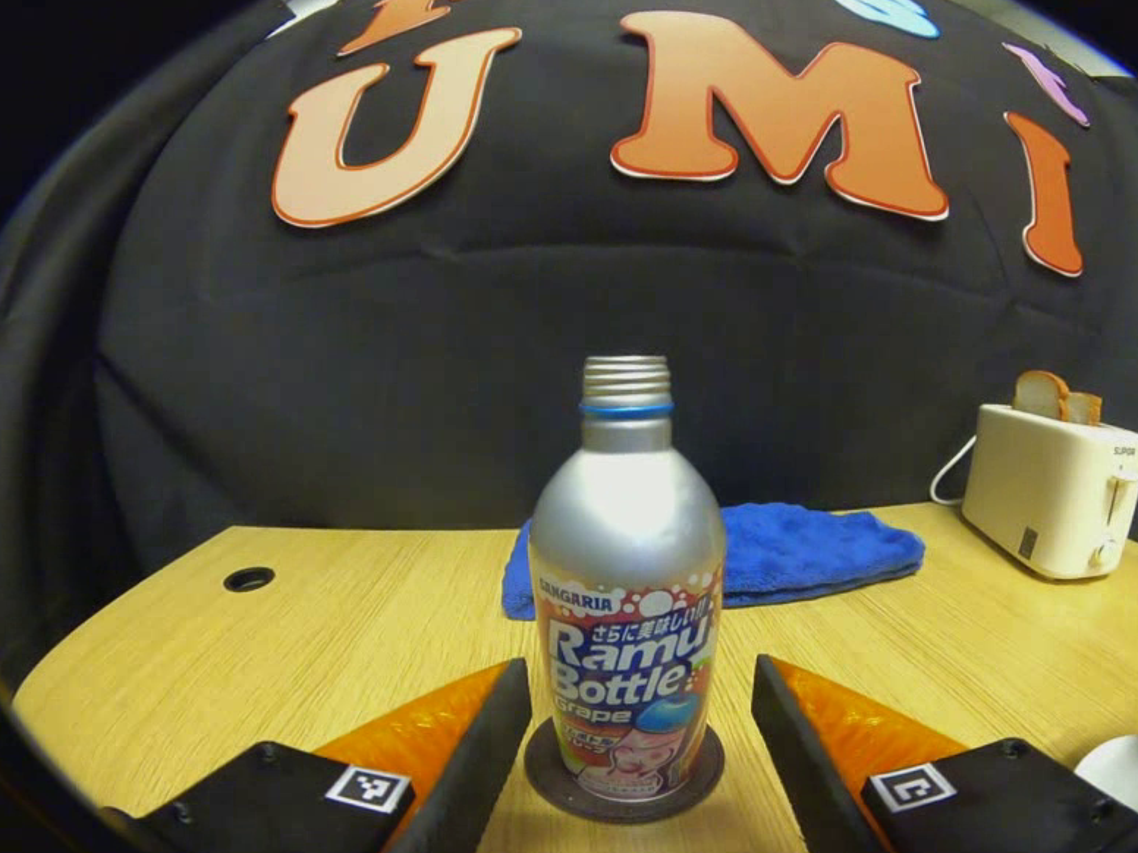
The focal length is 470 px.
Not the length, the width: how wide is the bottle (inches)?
~2.0 inches
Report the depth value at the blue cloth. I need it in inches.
~13.6 inches
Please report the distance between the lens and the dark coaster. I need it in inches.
~5.5 inches
